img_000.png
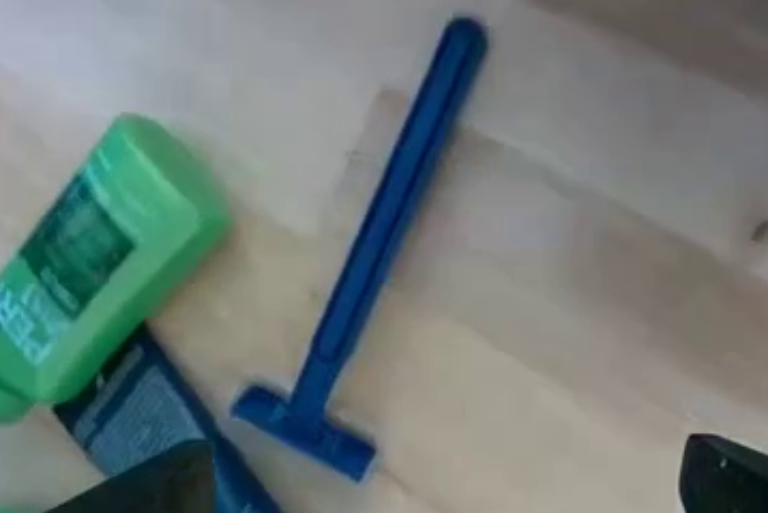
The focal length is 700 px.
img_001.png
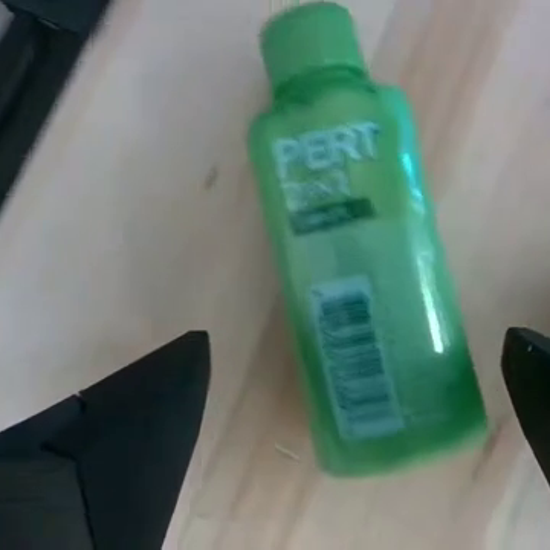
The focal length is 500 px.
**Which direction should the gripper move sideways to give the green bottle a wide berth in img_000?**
right

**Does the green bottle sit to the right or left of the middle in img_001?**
right

